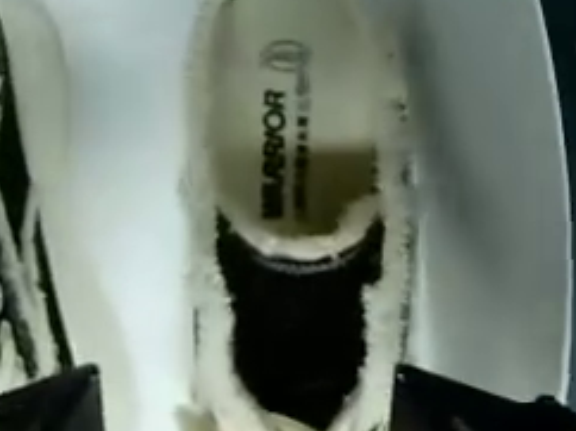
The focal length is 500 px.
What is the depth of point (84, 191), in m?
0.23
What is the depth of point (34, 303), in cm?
18.5
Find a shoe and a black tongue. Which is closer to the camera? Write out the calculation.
Shoe: at (296, 184), depth ≈ 19.7 cm
Black tongue: at (296, 308), depth ≈ 15.1 cm
Depths: 15.1 < 19.7
Closer: black tongue
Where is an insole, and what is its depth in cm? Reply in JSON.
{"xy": [291, 82], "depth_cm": 19.1}
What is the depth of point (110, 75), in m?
0.23
